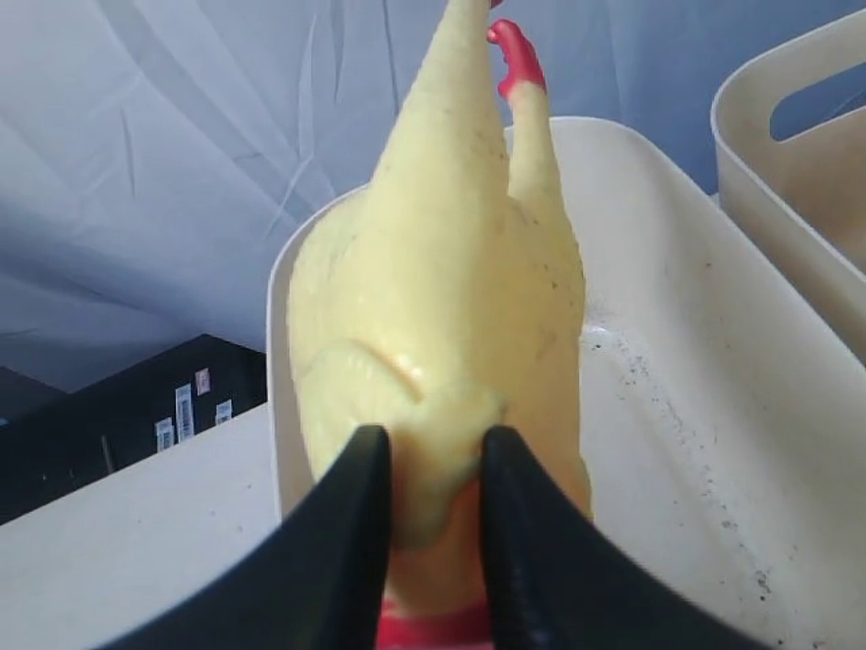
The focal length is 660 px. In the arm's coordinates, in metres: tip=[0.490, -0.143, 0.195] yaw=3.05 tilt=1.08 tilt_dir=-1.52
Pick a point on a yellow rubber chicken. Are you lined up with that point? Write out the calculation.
Yellow rubber chicken: pixel (447, 312)
Spot straight below the gripper: (440, 474)
Offset right in the picture ≈ 0.006 m
Offset up in the picture ≈ 0.018 m
Picture right, in the arm's axes = (cos(yaw), sin(yaw)) = (cos(3.05), sin(3.05)) = (-0.996, 0.091)
Picture up, in the arm's axes = (-sin(yaw), cos(yaw)) = (-0.091, -0.996)
Move = offset right · picture right + offset up · picture up = 0.006 · (-0.996, 0.091) + 0.018 · (-0.091, -0.996) = (-0.008, -0.017) m
Target = tip + move = (0.490, -0.143) + (-0.008, -0.017) = (0.482, -0.160) m
Length of the move = √((-0.008)² + (-0.017)²) = 0.019 m
Lined up (within 0.02 m)? 0.019 < 0.02, so yes
